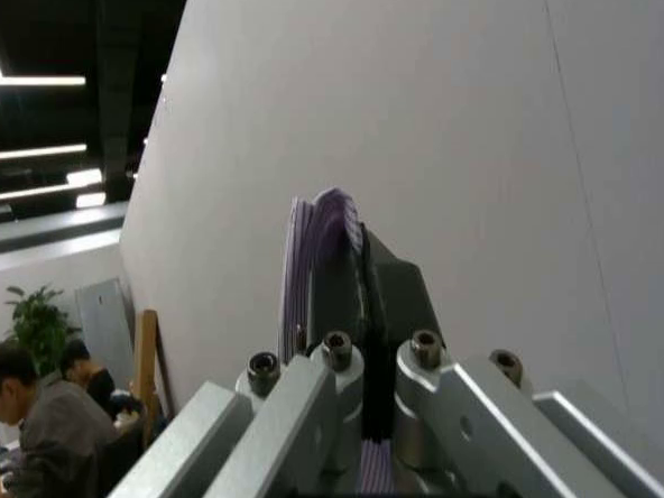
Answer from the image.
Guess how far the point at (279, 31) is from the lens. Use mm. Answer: 1070
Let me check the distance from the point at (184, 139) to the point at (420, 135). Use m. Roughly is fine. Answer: 1.49
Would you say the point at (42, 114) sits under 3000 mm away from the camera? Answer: no
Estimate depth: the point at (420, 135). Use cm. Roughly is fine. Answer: 74
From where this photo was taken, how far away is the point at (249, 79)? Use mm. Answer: 1250
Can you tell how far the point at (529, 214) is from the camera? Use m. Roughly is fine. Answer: 0.59
